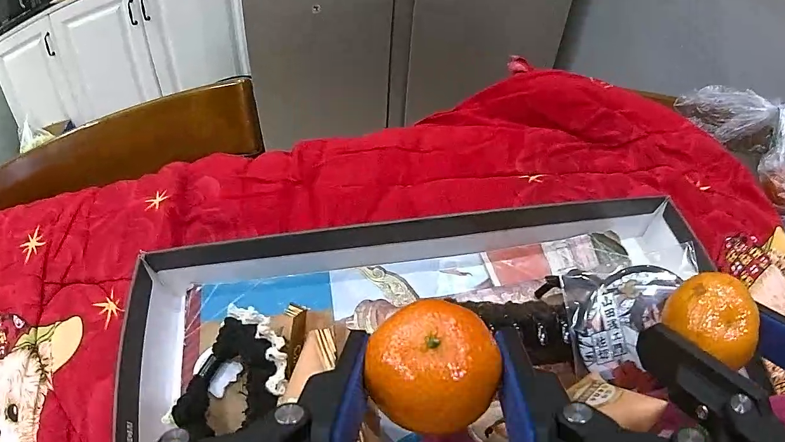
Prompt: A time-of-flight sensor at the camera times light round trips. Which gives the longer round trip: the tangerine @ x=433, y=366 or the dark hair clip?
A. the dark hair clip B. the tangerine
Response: A. the dark hair clip

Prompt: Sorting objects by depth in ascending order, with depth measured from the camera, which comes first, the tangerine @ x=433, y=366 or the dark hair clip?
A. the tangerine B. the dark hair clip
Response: A. the tangerine

